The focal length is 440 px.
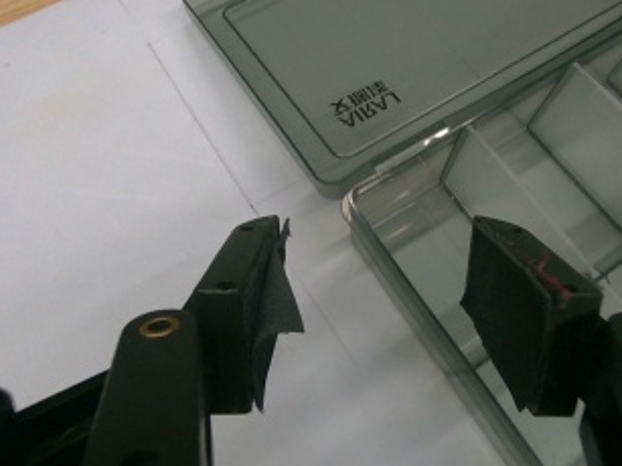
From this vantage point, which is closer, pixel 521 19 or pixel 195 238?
pixel 195 238

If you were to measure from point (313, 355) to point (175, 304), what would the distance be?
0.057 metres

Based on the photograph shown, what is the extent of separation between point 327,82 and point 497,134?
0.264 ft

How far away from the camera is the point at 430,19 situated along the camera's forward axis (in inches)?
8.47

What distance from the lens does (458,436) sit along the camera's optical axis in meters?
0.152

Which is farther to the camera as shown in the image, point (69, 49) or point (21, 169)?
point (69, 49)

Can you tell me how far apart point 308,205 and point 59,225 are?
0.104 m

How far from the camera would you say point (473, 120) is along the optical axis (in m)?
0.147

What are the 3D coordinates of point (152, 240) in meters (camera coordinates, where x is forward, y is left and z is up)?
(0.183, 0.064, -0.003)

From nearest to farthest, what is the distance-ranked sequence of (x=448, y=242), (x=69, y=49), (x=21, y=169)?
(x=448, y=242), (x=21, y=169), (x=69, y=49)

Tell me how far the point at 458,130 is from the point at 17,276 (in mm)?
178

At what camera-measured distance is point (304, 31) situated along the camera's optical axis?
0.216 meters

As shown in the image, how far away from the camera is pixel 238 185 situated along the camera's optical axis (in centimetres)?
18.9

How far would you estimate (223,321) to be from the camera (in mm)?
75

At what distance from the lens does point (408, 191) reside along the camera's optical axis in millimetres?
182

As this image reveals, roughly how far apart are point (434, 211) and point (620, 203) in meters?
0.072

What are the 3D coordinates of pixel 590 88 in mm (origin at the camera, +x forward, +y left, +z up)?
(151, -100, 52)

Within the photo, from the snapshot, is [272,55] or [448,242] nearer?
[448,242]

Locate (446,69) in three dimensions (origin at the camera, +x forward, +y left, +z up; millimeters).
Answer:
(204, -64, 77)

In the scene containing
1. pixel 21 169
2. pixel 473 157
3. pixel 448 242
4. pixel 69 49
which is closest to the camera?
pixel 473 157

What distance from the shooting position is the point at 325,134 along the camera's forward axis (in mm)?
174

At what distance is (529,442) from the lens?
0.149 m

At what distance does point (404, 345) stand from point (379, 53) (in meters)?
0.136
